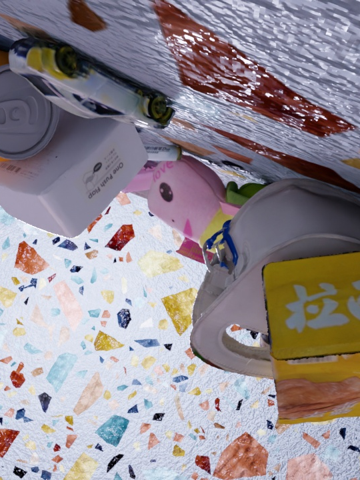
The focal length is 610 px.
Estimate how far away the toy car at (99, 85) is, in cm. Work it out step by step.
Opposite edges: (10, 47), (163, 128)
Physical size ≈ 10.9 cm
Size in the image = √((163 - 10)² + (128 - 47)²) = 173 px
Depth = focal length × physical size / size in the image = 610 × 10.9 / 173 = 38.4 cm
